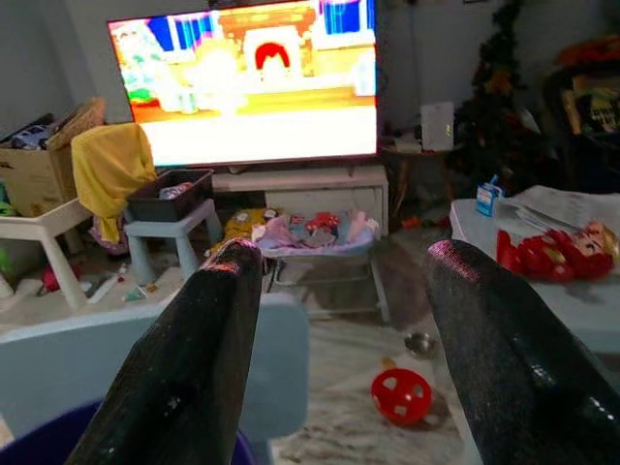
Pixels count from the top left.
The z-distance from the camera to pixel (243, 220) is 67.2 in.
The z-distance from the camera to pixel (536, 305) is 2.7 in.
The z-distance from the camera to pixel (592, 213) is 35.4 in.
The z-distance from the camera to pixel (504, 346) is 2.5 in.
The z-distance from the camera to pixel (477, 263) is 3.2 in.
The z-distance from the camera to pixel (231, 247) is 3.6 in.
